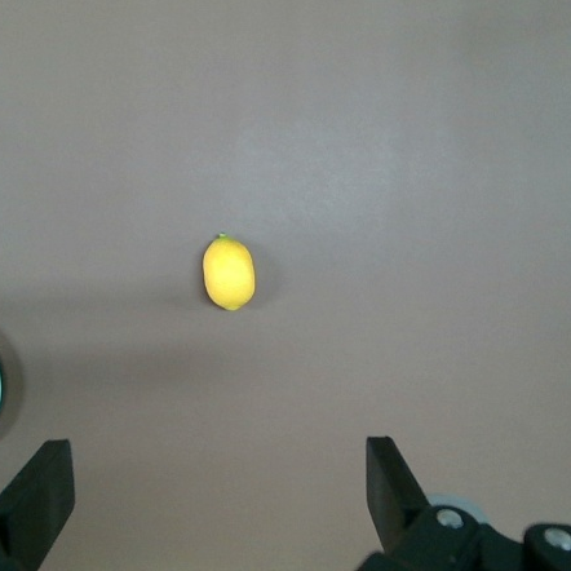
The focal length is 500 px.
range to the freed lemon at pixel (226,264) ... 0.573 m
